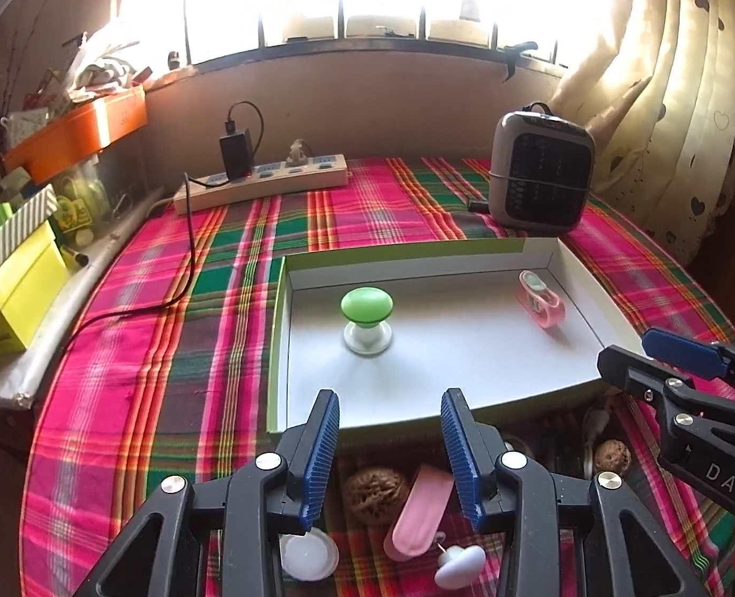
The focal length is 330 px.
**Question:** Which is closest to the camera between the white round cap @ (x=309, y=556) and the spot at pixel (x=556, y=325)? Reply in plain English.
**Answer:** Looking at the white round cap @ (x=309, y=556) and the spot at pixel (x=556, y=325), what sits nearer the lens is the white round cap @ (x=309, y=556).

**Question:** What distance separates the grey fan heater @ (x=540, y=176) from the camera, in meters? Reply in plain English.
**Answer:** Along the camera's viewing axis, the grey fan heater @ (x=540, y=176) is 0.290 meters out.

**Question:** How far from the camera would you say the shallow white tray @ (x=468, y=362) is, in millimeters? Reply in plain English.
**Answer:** The camera sees the shallow white tray @ (x=468, y=362) at a depth of 206 millimeters.

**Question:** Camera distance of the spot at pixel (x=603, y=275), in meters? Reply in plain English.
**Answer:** The spot at pixel (x=603, y=275) lies at roughly 0.279 meters from the camera.

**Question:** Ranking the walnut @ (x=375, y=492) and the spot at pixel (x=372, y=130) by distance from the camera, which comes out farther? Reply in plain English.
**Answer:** Of the walnut @ (x=375, y=492) and the spot at pixel (x=372, y=130), the one farther from the camera is the spot at pixel (x=372, y=130).

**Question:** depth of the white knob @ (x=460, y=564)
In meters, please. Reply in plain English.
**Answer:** Measured from the camera, the white knob @ (x=460, y=564) is 0.099 meters away.

